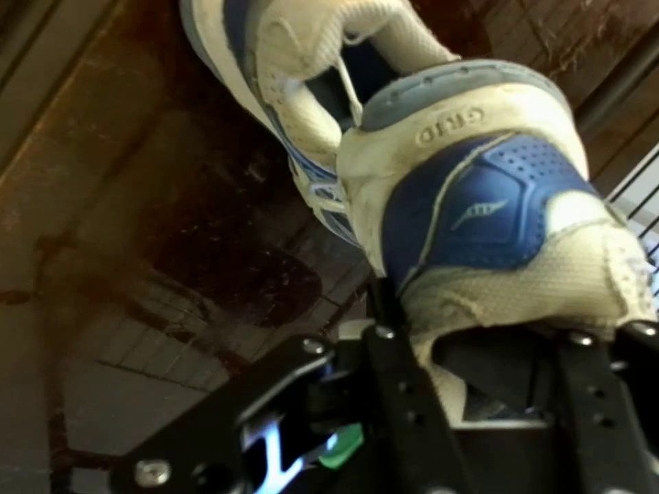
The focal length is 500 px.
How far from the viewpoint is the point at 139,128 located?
0.29m

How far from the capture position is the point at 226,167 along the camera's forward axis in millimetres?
330

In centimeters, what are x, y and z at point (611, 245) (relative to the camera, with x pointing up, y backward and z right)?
(0.0, -12.4, 6.9)

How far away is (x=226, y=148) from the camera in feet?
1.06

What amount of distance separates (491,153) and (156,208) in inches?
9.45

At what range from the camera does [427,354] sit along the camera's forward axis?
13.9 centimetres

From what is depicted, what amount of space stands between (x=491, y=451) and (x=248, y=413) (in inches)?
1.78

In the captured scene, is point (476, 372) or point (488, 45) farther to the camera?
point (488, 45)

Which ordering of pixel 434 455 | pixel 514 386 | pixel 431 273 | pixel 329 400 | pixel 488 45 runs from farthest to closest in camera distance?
pixel 488 45, pixel 431 273, pixel 329 400, pixel 514 386, pixel 434 455

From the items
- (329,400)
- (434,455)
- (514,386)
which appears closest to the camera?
(434,455)

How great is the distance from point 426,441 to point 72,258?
0.29 meters

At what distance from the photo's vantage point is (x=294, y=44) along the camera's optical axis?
0.20 m

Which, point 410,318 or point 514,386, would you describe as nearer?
point 514,386

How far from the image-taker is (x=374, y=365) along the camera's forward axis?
0.359 ft

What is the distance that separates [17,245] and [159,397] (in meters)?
0.18

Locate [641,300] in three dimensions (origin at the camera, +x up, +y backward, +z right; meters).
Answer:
(-0.013, -0.122, 0.075)

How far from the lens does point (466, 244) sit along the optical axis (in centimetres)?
13.6

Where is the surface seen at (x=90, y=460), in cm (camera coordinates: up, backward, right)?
(-18.1, -42.4, -20.3)

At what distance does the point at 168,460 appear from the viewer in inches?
3.34

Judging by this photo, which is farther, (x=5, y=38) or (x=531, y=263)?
(x=5, y=38)

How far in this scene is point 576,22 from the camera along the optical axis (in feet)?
1.31

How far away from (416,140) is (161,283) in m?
0.26

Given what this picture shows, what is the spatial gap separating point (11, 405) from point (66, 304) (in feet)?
0.31
